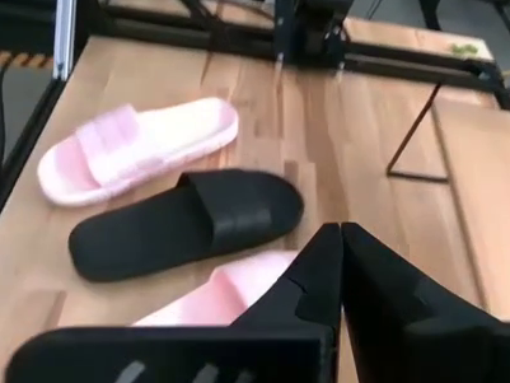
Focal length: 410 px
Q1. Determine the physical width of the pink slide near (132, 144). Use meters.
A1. 0.091 m

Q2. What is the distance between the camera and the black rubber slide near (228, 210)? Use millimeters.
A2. 439 mm

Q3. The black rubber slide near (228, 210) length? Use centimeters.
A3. 25.1 cm

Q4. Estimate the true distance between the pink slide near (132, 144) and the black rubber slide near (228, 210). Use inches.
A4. 5.6 in

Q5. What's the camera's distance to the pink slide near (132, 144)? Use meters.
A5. 0.474 m

